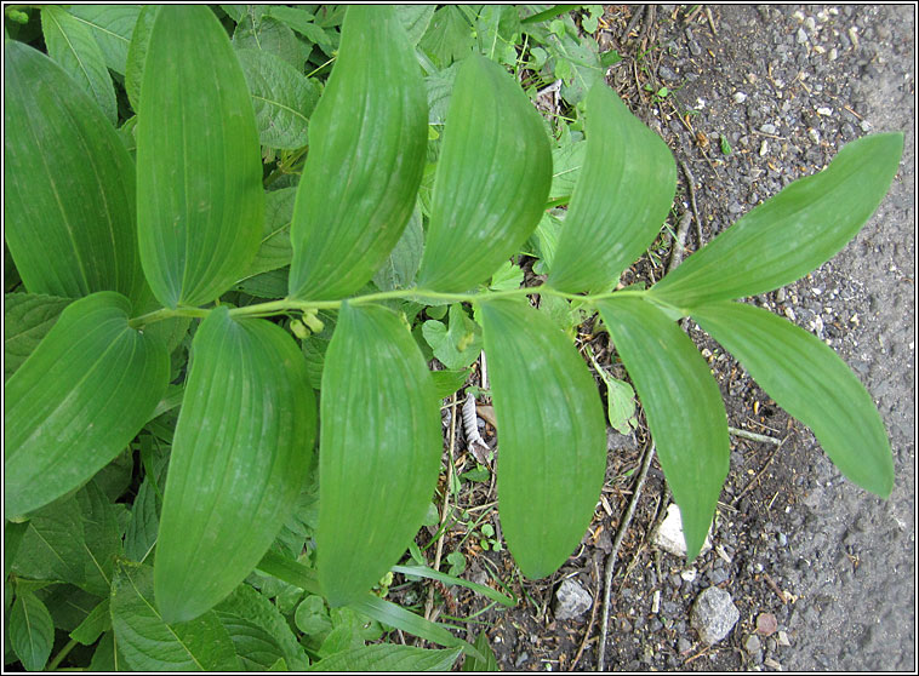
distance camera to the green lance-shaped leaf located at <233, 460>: 31.6 centimeters
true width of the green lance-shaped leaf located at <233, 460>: 4.5 centimeters
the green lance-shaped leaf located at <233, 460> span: 10.0 centimeters
